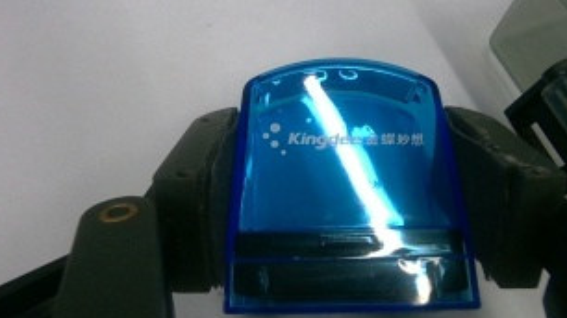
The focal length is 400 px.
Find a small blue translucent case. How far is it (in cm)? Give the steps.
Position in the image: (347, 233)
Opposite edges: (352, 60), (352, 309)
Apparent span = 309 − 60 = 249 px
Actual span ≈ 5.1 cm
Distance from the camera = focal length × actual span ÷ apparent span = 400 × 5.1 ÷ 249 = 8.2 cm
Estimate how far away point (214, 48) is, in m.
0.122
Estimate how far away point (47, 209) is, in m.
0.102
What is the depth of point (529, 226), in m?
0.071
